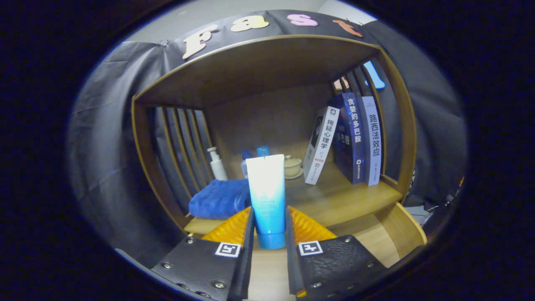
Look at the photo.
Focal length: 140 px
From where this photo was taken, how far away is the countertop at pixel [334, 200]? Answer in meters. about 0.280 meters
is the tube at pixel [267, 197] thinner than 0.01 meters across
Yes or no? no
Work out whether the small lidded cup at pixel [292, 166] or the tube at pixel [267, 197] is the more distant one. the small lidded cup
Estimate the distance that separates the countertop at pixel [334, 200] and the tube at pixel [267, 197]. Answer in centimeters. about 23.5 centimeters
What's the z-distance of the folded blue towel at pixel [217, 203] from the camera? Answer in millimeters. about 275 millimeters
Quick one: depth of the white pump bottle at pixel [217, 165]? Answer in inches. about 17.2 inches
